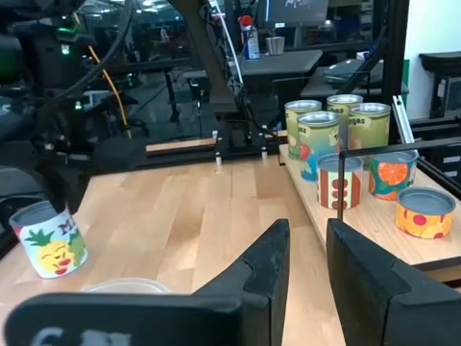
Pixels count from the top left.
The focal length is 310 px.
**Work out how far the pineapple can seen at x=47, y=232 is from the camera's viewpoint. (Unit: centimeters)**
38 cm

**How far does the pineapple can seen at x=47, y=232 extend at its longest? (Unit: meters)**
0.10 m

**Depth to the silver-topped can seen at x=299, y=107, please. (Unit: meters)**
0.56 m

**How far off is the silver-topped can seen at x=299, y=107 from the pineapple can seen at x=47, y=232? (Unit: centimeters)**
42 cm

